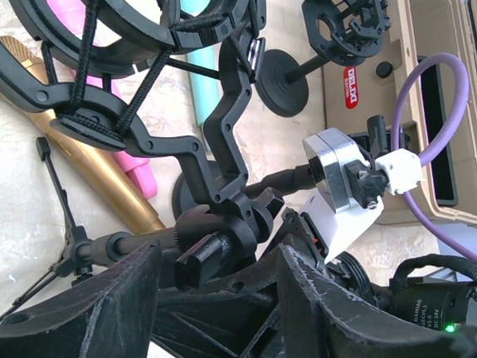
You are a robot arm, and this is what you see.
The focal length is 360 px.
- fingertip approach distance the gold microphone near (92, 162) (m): 0.166
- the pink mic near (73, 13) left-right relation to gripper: left
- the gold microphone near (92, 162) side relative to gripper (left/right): left
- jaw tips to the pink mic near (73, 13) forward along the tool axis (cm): 28.5
